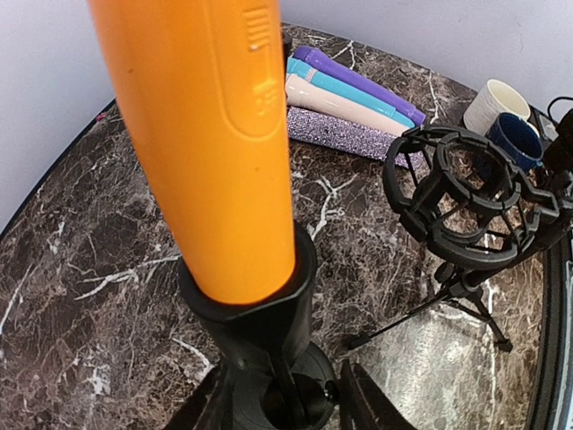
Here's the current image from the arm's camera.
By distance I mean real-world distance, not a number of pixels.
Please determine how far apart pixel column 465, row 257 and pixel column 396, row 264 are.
Estimated: 20.2 centimeters.
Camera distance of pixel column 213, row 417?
Roughly 7.1 centimeters from the viewpoint.
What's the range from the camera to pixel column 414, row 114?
Somewhere near 41.2 centimeters.
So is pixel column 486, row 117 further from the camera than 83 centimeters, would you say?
no
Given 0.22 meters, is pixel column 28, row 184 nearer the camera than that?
no
